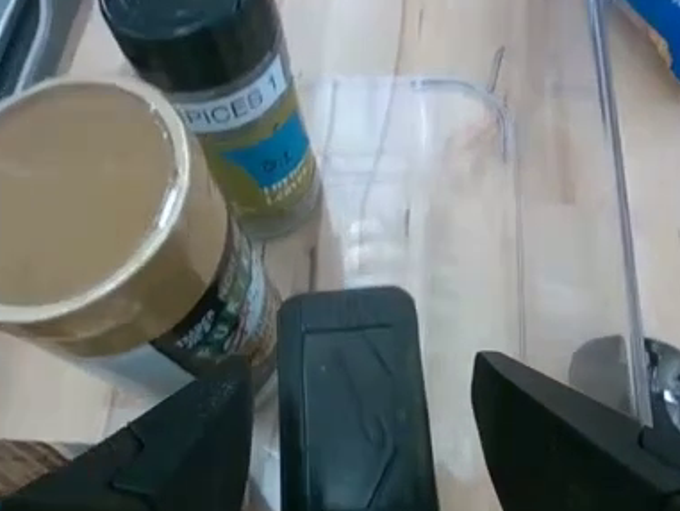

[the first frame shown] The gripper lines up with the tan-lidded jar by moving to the left.
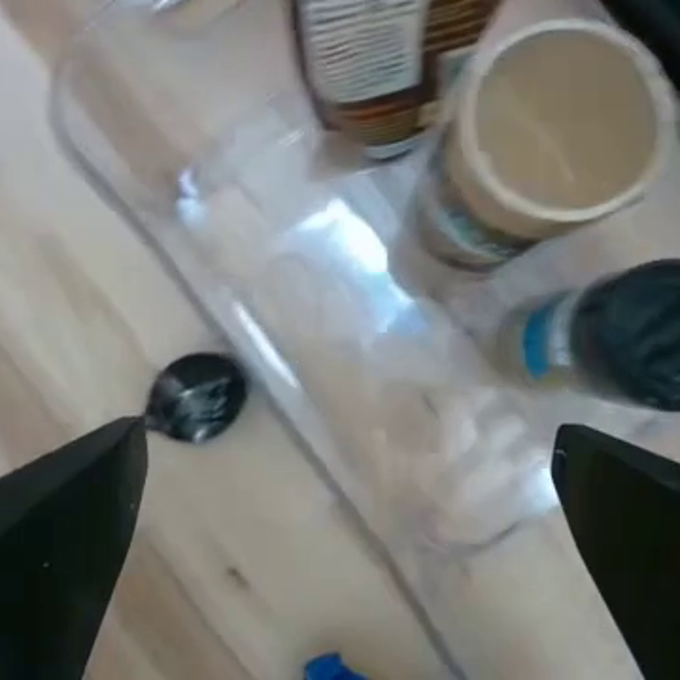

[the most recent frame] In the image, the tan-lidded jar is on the right.
